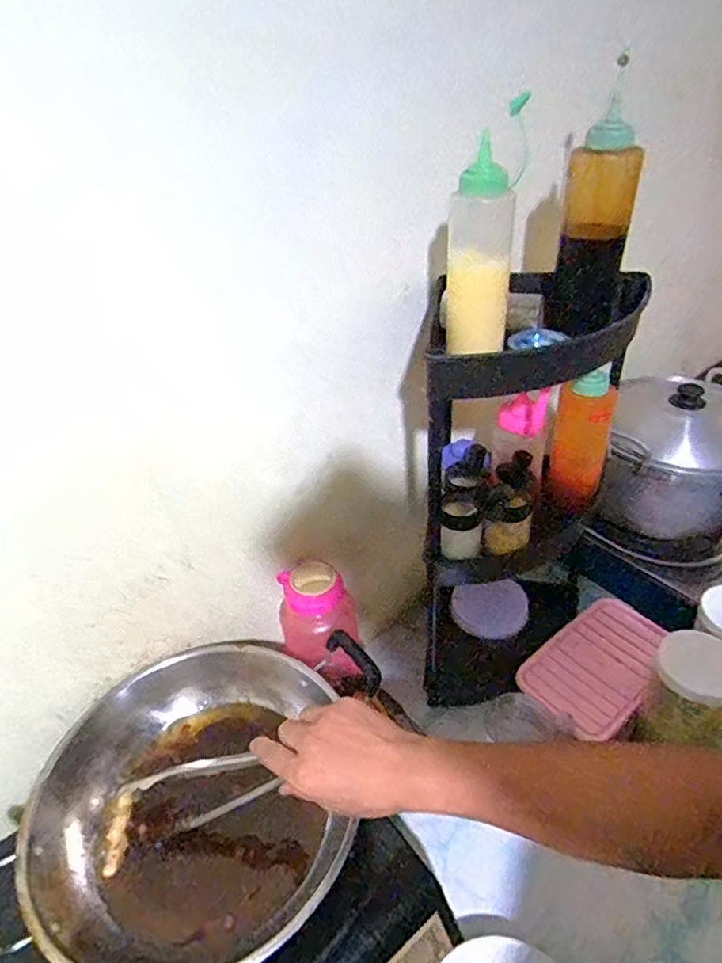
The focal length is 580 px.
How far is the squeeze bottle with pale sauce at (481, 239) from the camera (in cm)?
52.9
